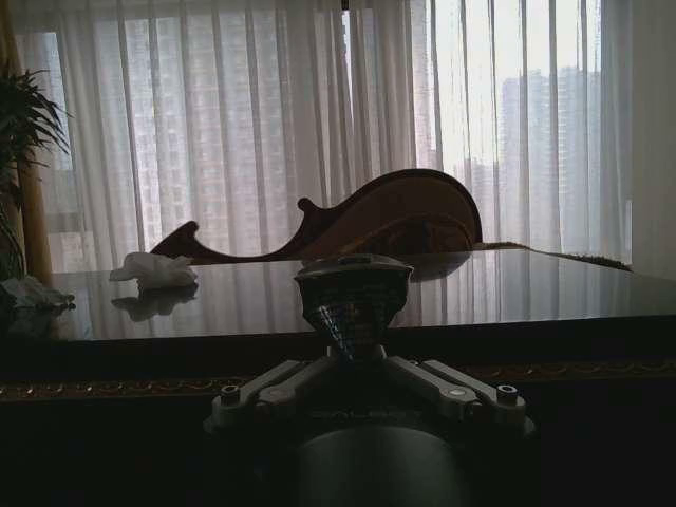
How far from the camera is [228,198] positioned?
251.5 cm

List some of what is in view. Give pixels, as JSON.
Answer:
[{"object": "can", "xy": [352, 289]}]

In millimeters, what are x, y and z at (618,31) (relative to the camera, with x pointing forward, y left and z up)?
(2404, -1661, 1311)

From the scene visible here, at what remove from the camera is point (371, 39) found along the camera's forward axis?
2.460 m

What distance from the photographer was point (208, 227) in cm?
252.7

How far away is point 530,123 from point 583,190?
0.516 m

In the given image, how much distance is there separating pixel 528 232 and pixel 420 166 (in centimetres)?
76.6

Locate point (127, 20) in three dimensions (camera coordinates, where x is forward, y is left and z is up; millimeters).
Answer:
(2445, 1234, 1401)

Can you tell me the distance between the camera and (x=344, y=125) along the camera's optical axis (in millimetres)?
2479

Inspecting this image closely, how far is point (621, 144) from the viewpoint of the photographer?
2.451 metres

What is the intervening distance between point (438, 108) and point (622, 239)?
136.8 cm

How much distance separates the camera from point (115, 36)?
8.069 ft

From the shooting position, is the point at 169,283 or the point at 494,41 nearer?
the point at 169,283

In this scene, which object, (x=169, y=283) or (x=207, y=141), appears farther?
(x=207, y=141)

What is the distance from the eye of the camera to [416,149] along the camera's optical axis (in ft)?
8.188

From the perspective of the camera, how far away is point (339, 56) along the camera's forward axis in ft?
8.059

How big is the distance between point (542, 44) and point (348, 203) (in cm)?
161.4
